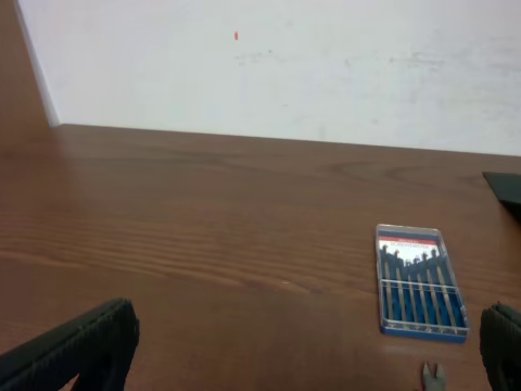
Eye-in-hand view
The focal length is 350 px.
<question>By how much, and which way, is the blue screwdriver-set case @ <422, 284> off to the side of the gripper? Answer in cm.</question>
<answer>10.1 to the right</answer>
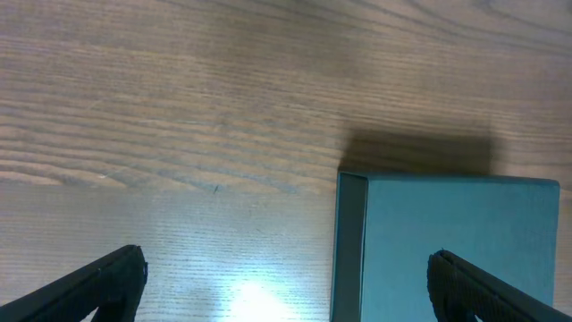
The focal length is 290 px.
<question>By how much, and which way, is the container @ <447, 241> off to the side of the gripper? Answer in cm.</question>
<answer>14.5 to the right</answer>
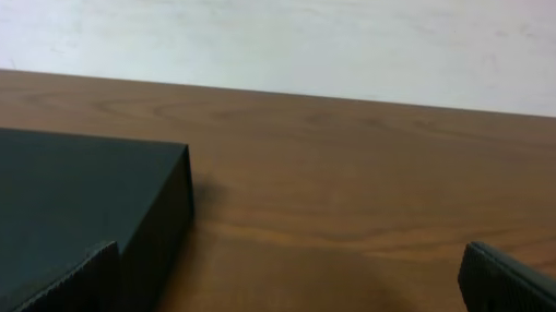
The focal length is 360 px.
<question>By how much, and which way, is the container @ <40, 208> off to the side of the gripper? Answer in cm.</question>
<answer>16.6 to the left</answer>
